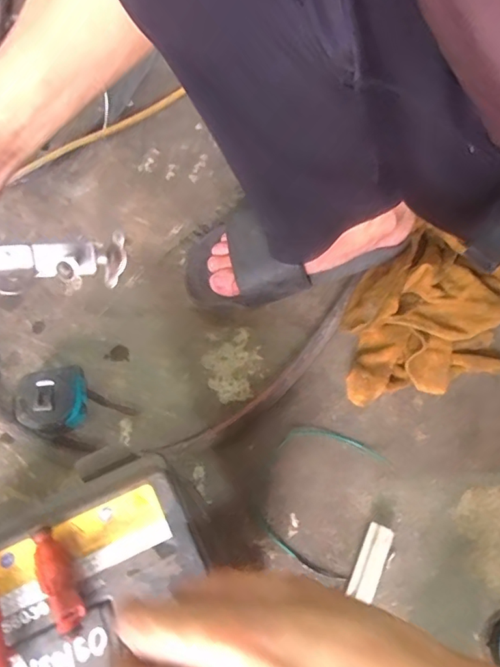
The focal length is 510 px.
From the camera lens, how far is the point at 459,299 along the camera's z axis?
577 mm

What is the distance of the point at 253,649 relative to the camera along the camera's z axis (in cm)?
16.9

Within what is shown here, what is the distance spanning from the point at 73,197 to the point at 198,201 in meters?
0.158

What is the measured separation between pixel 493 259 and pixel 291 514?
31.6 cm

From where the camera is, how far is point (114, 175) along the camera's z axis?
671 millimetres

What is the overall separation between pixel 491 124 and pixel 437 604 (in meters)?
0.439

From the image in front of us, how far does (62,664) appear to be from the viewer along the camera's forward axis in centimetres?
29.7

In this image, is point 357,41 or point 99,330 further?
point 99,330

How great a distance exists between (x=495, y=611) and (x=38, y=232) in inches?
26.28

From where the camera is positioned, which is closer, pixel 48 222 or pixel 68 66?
pixel 68 66

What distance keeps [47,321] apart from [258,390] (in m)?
0.258

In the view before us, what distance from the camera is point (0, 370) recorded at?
564mm

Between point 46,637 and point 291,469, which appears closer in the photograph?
point 46,637

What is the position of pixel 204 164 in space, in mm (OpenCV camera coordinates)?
(-60, -219, 684)

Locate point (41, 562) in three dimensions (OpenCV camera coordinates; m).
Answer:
(-0.132, 0.146, 0.306)

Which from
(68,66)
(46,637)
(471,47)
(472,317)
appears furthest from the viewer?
(472,317)

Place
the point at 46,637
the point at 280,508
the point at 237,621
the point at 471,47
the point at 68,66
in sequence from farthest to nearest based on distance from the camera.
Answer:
the point at 280,508 → the point at 68,66 → the point at 46,637 → the point at 471,47 → the point at 237,621

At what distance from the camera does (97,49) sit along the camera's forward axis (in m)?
0.384

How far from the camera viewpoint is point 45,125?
1.305ft

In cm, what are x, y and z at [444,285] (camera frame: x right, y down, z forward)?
(21.8, -5.2, 58.2)

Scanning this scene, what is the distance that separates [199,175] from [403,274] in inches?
11.54

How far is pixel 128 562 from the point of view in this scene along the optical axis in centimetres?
32.3

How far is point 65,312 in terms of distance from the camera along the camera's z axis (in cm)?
59.2
